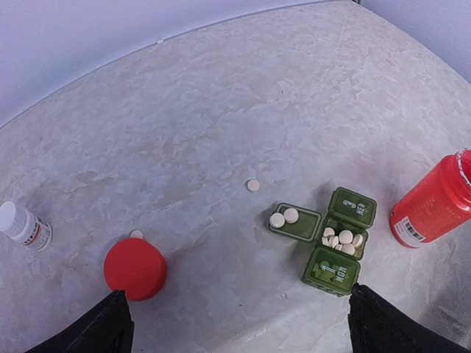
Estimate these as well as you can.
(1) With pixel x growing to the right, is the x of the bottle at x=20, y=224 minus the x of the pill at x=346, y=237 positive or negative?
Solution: negative
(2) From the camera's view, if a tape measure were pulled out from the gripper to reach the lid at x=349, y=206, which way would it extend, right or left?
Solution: right
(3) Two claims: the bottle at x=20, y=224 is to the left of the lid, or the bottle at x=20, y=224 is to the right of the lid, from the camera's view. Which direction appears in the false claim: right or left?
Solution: right
